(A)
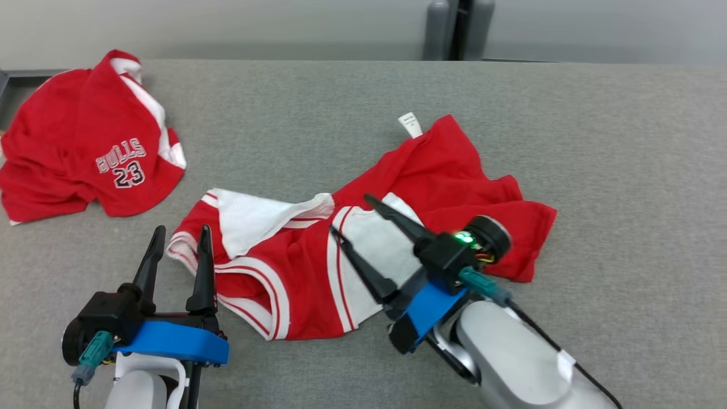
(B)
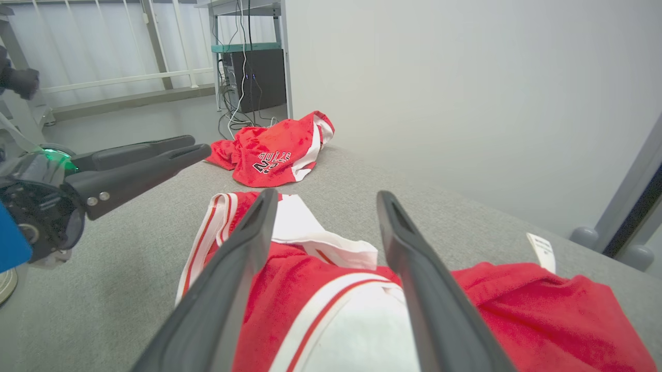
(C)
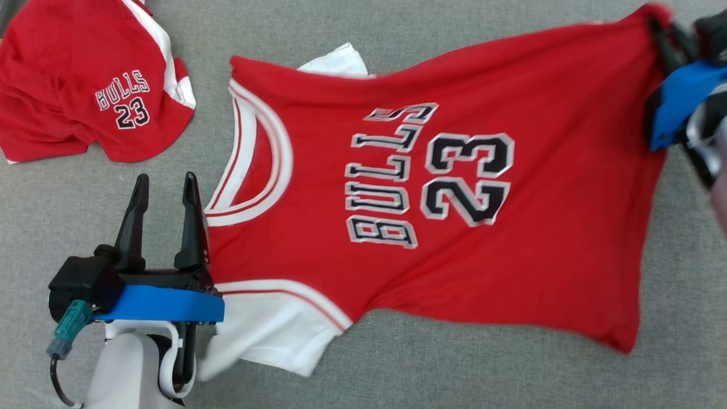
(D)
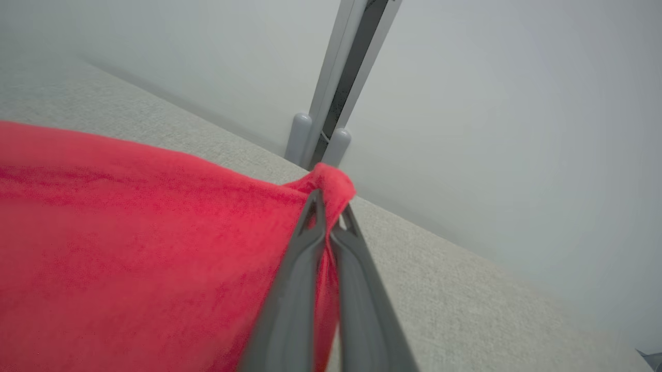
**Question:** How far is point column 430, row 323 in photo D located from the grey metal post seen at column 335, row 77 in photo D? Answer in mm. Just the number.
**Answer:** 399

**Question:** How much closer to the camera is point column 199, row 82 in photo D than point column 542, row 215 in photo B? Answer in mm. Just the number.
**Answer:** 83

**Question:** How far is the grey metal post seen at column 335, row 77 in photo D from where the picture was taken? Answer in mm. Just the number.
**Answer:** 424

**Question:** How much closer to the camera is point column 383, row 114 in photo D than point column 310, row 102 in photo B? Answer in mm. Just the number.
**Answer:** 543

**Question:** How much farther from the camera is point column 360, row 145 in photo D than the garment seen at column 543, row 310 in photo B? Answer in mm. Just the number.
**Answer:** 298

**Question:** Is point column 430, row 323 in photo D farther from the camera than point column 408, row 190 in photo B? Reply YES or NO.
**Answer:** NO

